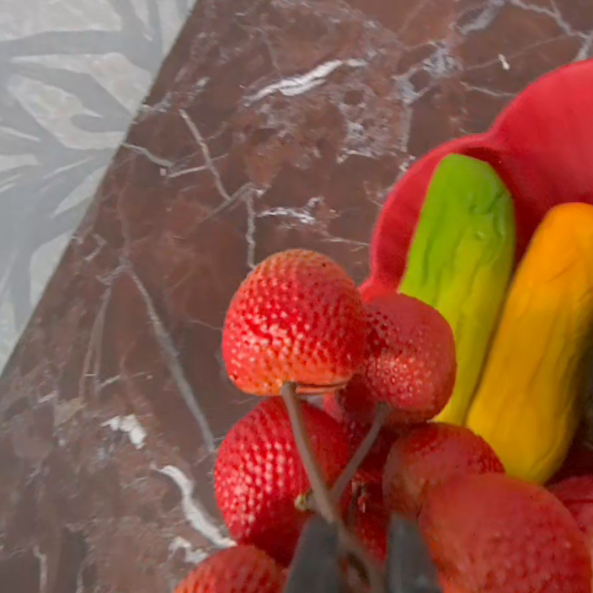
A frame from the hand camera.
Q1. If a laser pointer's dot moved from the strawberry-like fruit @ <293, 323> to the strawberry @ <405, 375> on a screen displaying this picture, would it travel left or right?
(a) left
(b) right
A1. b

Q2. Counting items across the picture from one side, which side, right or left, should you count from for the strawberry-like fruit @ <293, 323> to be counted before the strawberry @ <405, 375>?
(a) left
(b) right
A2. a

